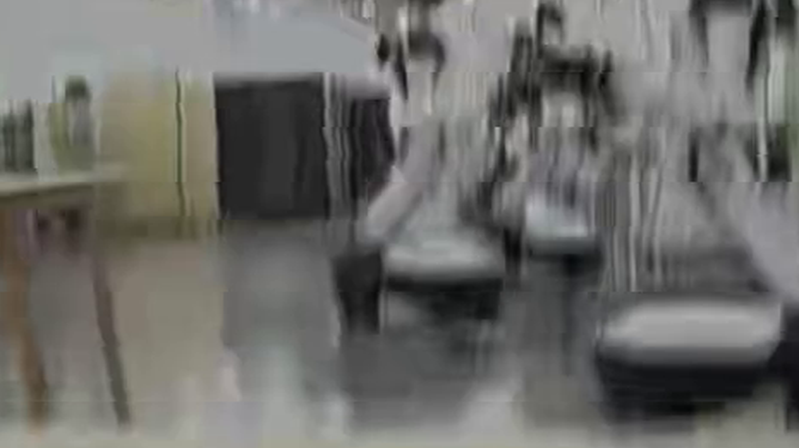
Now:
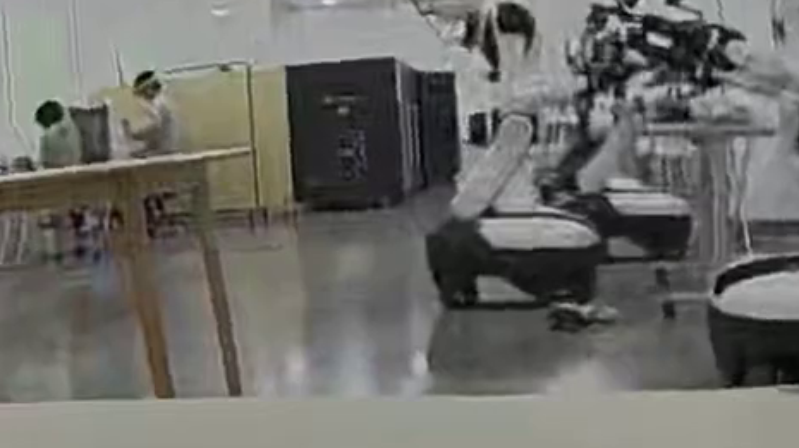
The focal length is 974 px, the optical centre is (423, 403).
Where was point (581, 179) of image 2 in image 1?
[498, 202]
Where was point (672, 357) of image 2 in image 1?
[571, 385]
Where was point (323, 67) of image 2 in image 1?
[252, 82]
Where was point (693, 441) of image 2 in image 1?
out of view
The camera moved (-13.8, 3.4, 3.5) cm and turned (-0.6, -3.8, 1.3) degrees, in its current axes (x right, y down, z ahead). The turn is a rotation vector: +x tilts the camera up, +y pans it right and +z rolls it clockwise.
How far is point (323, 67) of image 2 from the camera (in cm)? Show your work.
Match in image 1: (252, 82)
Lens distortion: too large to triangulate
Depth by eye ≈ 774.4 cm
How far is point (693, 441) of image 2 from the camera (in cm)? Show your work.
Match in image 1: out of view, so can't triangulate
Depth by eye ≈ 91.8 cm
